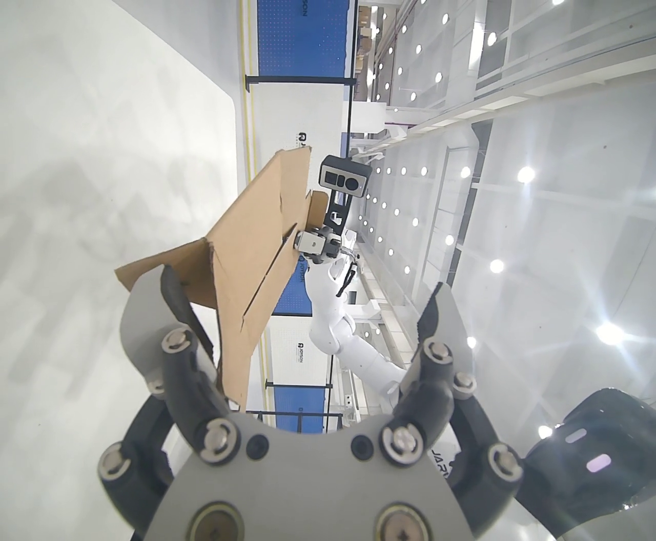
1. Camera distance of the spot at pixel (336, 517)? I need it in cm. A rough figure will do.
The camera is 5 centimetres from the spot at pixel (336, 517).
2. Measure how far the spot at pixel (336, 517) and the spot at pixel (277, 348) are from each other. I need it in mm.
Roughly 3932 millimetres in a straight line.
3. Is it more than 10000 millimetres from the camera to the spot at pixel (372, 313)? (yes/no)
no
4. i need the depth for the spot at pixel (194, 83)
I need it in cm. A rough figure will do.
That's 39 centimetres.
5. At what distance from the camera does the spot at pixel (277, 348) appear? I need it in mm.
It's roughly 3782 millimetres from the lens.
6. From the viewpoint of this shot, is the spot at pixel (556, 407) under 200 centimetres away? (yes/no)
no
